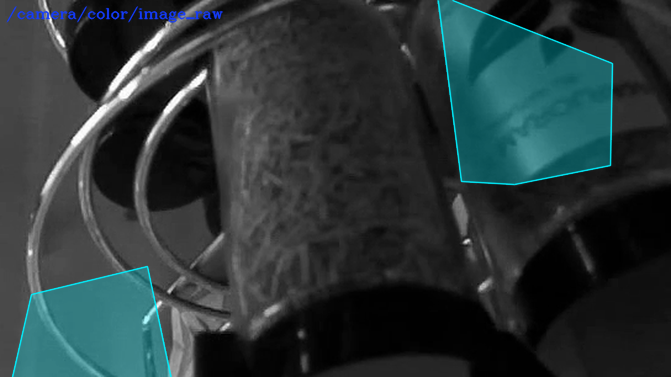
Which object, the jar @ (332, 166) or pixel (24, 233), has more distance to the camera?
Pixel (24, 233), I'd say.
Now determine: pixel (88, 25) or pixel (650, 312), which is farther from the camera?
Looks like pixel (88, 25).
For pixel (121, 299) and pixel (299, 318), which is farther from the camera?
pixel (121, 299)
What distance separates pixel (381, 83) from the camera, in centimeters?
I'd say 18.8 centimetres.
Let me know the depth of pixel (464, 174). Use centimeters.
Close to 20.2 centimetres.
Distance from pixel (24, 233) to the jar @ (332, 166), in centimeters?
About 35.1 centimetres, straight-line.
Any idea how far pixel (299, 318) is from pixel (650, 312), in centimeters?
That's roughly 6.7 centimetres.
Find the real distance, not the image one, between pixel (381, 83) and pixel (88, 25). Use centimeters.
About 11.2 centimetres apart.
